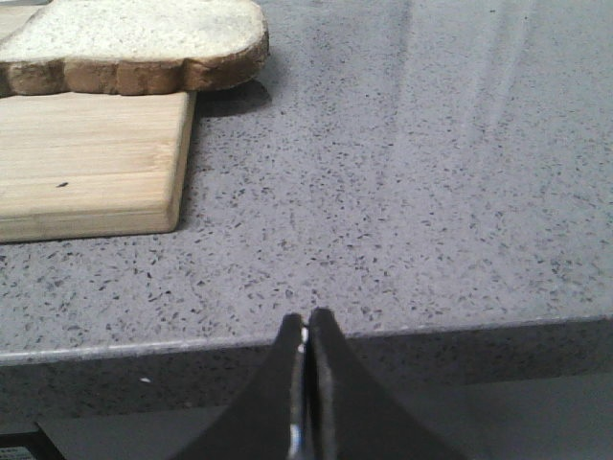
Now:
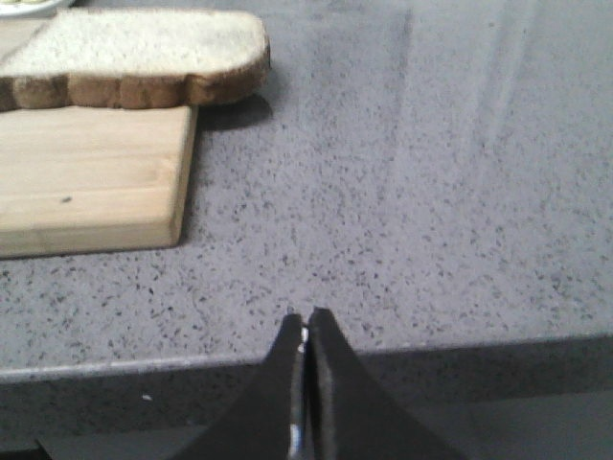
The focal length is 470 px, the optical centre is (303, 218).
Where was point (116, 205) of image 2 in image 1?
[113, 190]
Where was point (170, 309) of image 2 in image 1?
[168, 292]
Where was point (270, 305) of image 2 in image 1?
[269, 289]
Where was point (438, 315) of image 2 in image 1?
[437, 299]
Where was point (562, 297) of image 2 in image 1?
[562, 281]
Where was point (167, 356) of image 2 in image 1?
[165, 339]
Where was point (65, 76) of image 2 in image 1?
[61, 61]
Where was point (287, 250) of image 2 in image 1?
[286, 235]
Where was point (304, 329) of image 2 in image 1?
on the gripper
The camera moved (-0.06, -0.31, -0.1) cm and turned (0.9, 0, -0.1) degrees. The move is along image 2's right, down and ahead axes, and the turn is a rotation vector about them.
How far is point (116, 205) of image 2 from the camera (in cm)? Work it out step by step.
In image 1: (113, 190)
Lens distortion: small
Corrected for the turn = (113, 190) rotated by (-0.9, 0, 0.1) degrees = (113, 197)
Shift in y = 197 - 205 = -8 px, too small to triangulate
Estimated depth ~ 18.4 cm
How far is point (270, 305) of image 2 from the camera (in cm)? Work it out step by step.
In image 1: (269, 289)
Lens distortion: small
Corrected for the turn = (269, 289) rotated by (-0.9, 0, 0.1) degrees = (269, 297)
Shift in y = 297 - 305 = -8 px, too small to triangulate
Estimated depth ~ 16.6 cm
